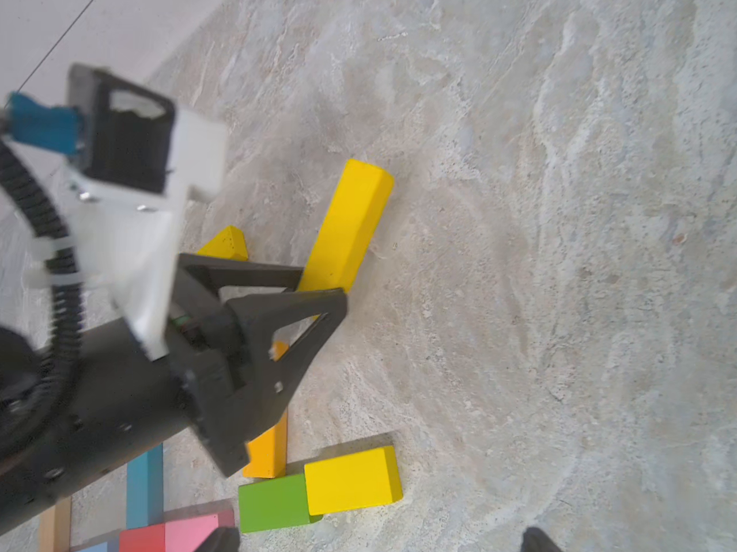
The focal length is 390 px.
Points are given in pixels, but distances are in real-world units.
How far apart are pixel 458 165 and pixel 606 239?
10.2 cm

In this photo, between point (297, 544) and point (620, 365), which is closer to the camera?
point (620, 365)

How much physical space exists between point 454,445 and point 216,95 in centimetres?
40.1

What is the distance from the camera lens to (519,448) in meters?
0.200

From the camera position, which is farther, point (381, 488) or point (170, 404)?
point (381, 488)

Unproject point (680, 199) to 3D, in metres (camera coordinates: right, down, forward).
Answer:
(0.158, -0.035, 0.200)

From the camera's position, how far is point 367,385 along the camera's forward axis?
255mm

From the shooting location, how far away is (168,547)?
282 mm

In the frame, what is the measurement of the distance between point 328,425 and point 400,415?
0.056m

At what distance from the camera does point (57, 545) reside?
355 millimetres

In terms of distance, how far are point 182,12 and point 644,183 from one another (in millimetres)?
510

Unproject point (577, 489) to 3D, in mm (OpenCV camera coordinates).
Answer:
(105, 100, 183)

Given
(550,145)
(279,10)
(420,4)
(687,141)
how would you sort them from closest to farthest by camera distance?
(687,141) → (550,145) → (420,4) → (279,10)

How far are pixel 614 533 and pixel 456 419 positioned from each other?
0.089 m

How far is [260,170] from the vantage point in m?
0.367

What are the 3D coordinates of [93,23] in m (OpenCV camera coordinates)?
(-0.304, -0.258, 0.468)

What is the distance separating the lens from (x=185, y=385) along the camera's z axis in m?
0.173

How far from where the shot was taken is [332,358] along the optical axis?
27.4cm

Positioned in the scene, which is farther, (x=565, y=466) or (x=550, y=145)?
(x=550, y=145)

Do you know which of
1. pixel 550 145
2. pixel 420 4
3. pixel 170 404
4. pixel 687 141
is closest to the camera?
pixel 170 404

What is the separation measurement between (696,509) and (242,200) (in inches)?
14.60

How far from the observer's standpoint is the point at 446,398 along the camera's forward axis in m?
0.227

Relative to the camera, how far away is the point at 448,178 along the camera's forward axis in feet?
0.879
